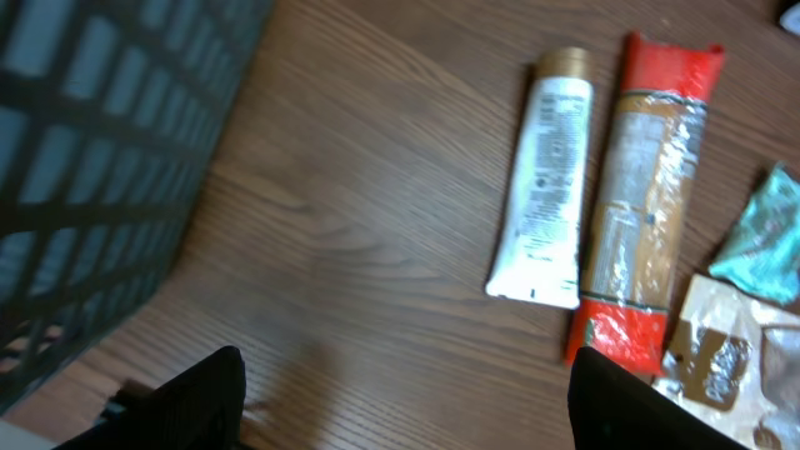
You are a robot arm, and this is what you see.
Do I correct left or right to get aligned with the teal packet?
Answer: Right.
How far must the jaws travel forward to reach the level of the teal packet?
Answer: Approx. 24.5 cm.
